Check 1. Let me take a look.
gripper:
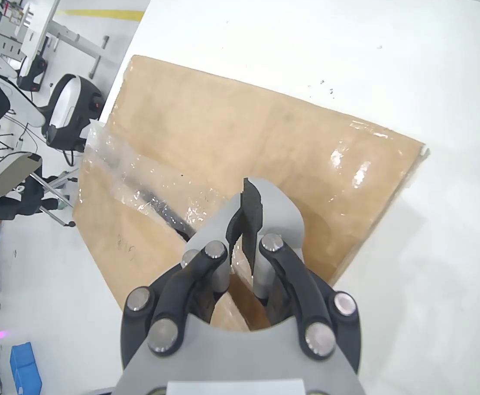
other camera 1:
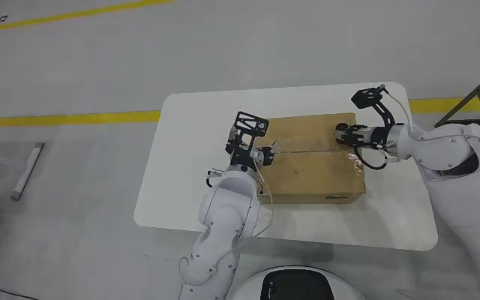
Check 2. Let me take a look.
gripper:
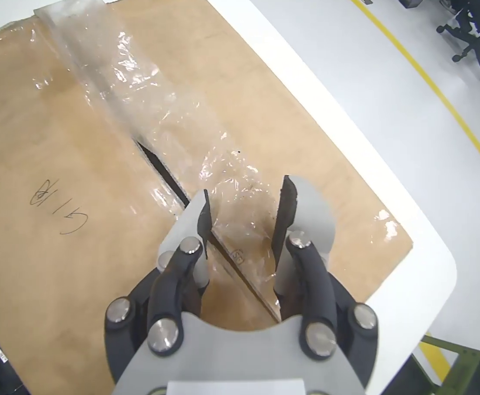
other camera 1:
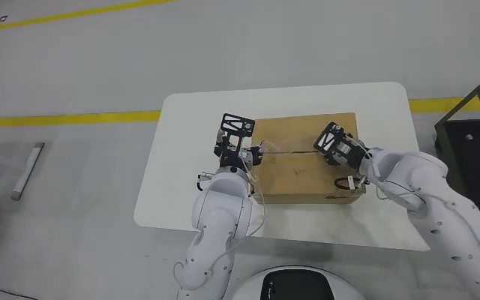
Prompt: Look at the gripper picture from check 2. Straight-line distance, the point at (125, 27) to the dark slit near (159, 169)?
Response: 5.0 inches.

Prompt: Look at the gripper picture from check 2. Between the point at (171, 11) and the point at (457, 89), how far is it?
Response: 95.7 inches.

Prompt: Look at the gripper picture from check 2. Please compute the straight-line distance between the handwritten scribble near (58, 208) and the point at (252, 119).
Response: 5.4 inches.

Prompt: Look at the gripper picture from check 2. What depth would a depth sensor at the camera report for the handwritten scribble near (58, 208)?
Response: 4.7 inches.

